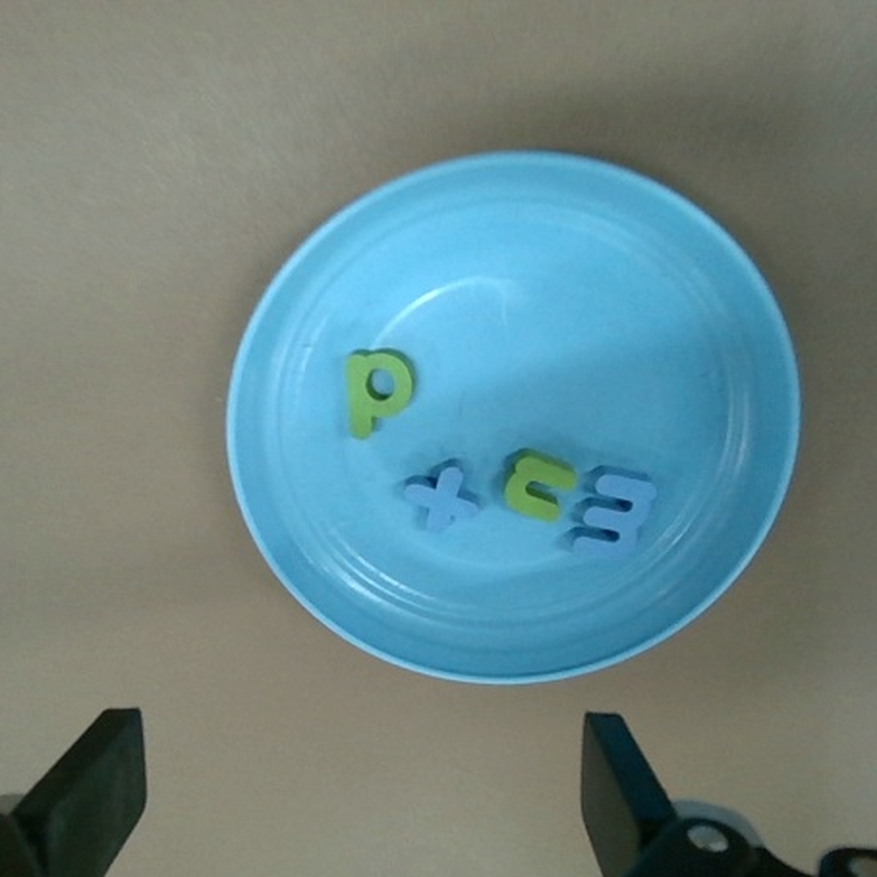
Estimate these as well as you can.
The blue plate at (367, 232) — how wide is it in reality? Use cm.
about 19.7 cm

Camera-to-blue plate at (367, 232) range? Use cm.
about 24.9 cm

